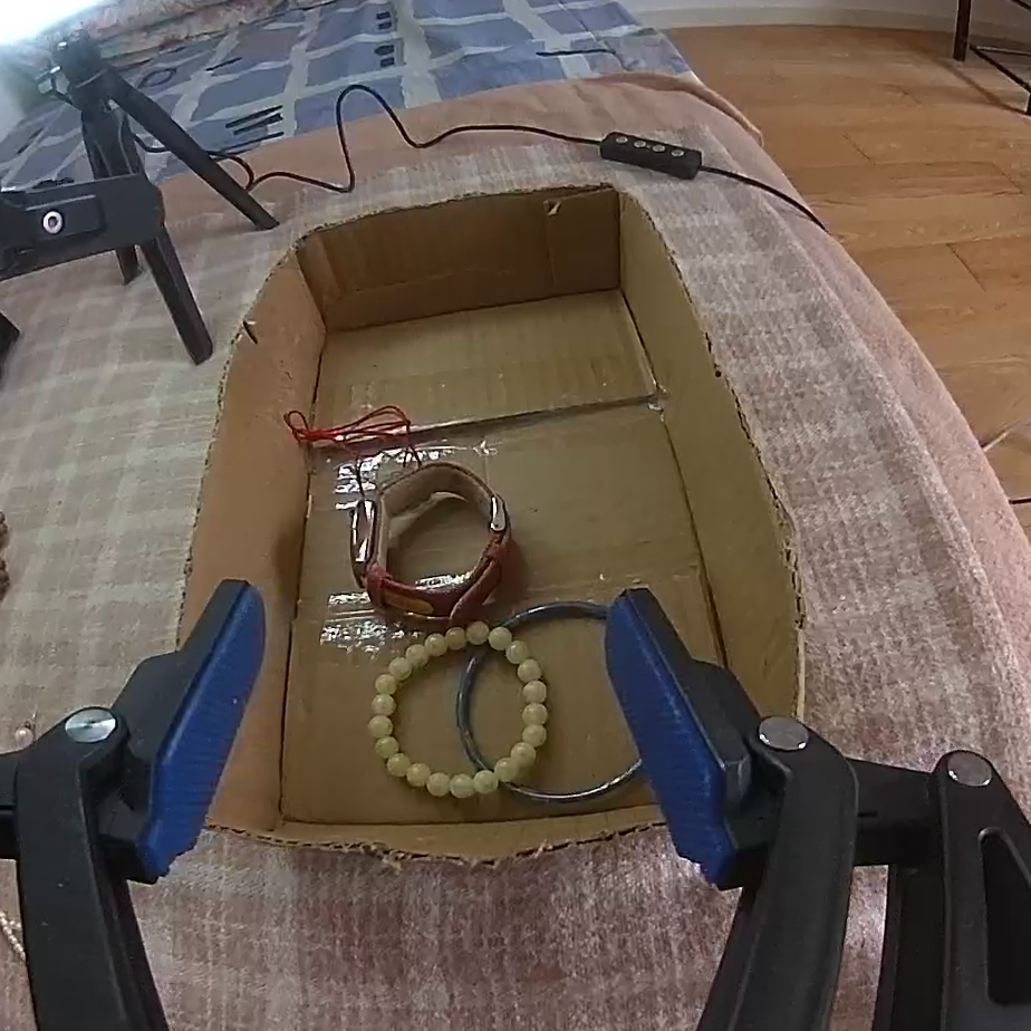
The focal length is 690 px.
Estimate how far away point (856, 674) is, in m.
0.19
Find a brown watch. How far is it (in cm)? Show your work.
Position in the image: (462, 596)
Opposite edges: (353, 525), (506, 553)
Apparent size = √((506 - 353)² + (553 - 525)²) = 156 px
Actual size ≈ 5.5 cm
Depth = focal length · actual size / apparent size = 690 · 5.5 / 156 = 24.3 cm
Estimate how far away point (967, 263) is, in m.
0.73
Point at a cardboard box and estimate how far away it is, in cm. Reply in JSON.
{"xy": [536, 335], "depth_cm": 32.1}
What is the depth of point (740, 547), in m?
0.20
